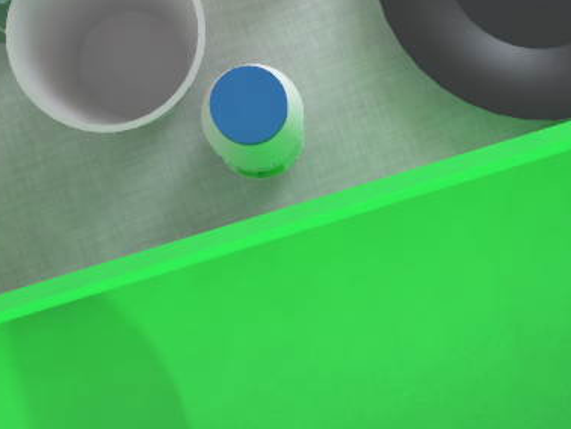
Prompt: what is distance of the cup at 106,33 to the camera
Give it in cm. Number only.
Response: 70.5

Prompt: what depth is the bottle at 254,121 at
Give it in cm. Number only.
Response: 57.0

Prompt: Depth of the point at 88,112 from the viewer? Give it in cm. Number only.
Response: 66.2

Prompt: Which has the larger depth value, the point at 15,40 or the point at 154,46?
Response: point at 154,46

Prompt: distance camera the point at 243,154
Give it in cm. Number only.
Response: 59.9

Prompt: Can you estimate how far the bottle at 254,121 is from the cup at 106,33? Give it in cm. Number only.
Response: 16.2

